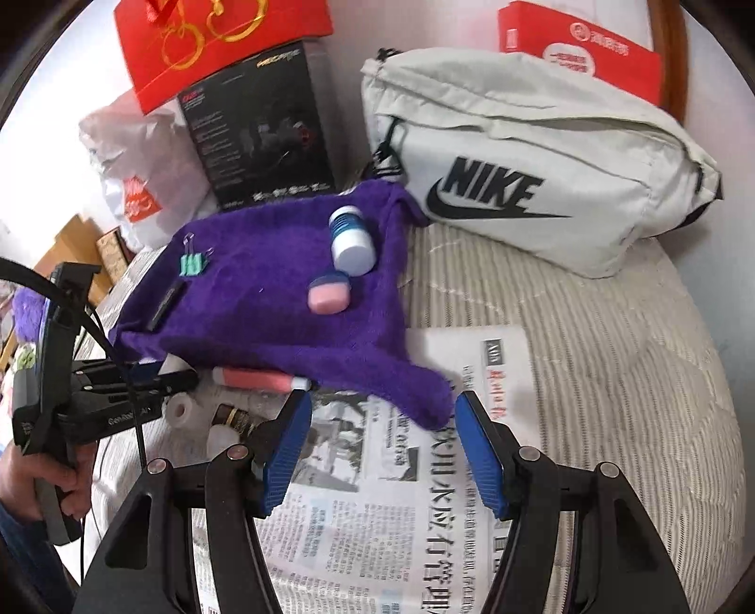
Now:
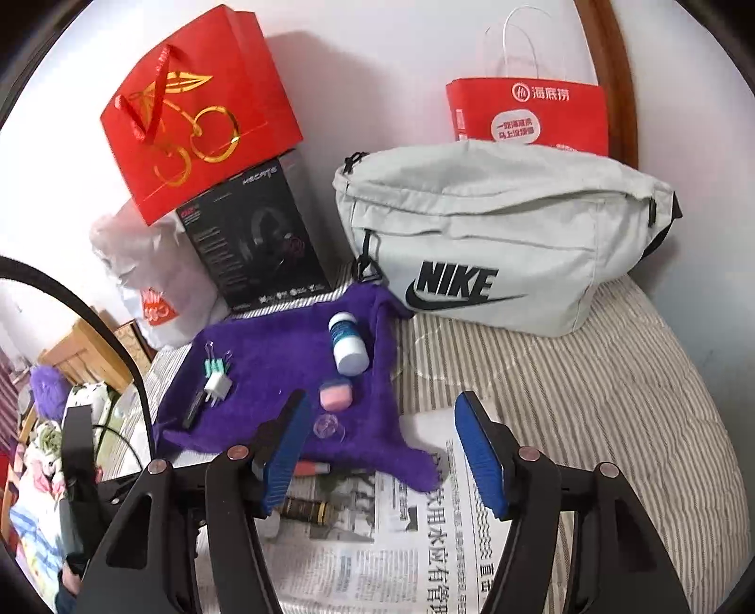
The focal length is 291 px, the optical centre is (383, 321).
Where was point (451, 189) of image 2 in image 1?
[496, 94]
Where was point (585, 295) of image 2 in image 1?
[630, 235]
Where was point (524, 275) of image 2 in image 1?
[571, 192]
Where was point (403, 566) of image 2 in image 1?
[394, 529]
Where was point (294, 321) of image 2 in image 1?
[290, 215]
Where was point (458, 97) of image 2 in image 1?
[513, 18]
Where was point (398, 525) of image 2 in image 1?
[392, 471]
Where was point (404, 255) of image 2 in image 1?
[434, 149]
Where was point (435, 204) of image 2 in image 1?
[477, 104]
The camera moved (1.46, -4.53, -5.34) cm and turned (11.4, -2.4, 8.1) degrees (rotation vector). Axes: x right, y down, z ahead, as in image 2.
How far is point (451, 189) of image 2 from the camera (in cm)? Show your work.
Same point in image 1: (496, 94)
Lens distortion: too large to triangulate
Depth ≈ 29.3 cm
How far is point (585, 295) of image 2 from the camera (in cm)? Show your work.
Same point in image 1: (630, 235)
Lens distortion: too large to triangulate
Depth ≈ 24.1 cm
